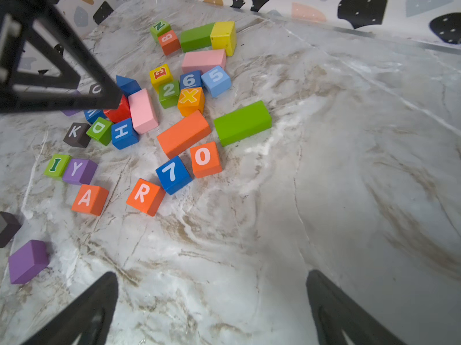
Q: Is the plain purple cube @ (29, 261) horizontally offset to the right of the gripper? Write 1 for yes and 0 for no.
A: 0
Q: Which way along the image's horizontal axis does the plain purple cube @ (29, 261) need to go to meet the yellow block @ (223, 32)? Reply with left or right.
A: Right.
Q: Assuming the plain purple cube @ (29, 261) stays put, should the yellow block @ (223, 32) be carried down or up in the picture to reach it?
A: Down.
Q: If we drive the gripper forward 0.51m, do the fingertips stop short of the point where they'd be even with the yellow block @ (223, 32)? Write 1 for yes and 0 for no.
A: 0
